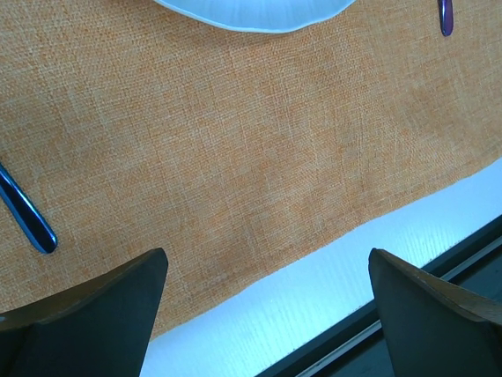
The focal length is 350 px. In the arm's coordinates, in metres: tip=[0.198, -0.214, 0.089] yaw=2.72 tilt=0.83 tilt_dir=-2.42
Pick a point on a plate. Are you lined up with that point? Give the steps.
Plate: pixel (276, 17)
Spot straight below the gripper: (220, 228)
Offset right in the image ≈ 0.022 m
Offset up in the image ≈ 0.113 m
Image right, in the arm's axes = (cos(yaw), sin(yaw)) = (cos(2.72), sin(2.72)) = (-0.912, 0.409)
Image up, in the arm's axes = (-sin(yaw), cos(yaw)) = (-0.409, -0.912)
Move = offset right × image right + offset up × image up = 0.022 × (-0.912, 0.409) + 0.113 × (-0.409, -0.912) = (-0.066, -0.094) m
New position = tip + move = (0.198, -0.214) + (-0.066, -0.094) = (0.132, -0.308) m
Distance to move = √((-0.066)² + (-0.094)²) = 0.115 m
Lined up (within 0.02 m)? 0.115 ≥ 0.02, so no
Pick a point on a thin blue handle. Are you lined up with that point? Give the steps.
Thin blue handle: pixel (27, 216)
Spot straight below the gripper: (220, 228)
Offset right in the image ≈ -0.101 m
Offset up in the image ≈ 0.013 m
Image right, in the arm's axes = (cos(yaw), sin(yaw)) = (cos(2.72), sin(2.72)) = (-0.912, 0.409)
Image up, in the arm's axes = (-sin(yaw), cos(yaw)) = (-0.409, -0.912)
Move = offset right × image right + offset up × image up = -0.101 × (-0.912, 0.409) + 0.013 × (-0.409, -0.912) = (0.087, -0.053) m
New position = tip + move = (0.198, -0.214) + (0.087, -0.053) = (0.285, -0.267) m
Distance to move = √(0.087² + (-0.053)²) = 0.102 m
Lined up (within 0.02 m)? 0.102 ≥ 0.02, so no
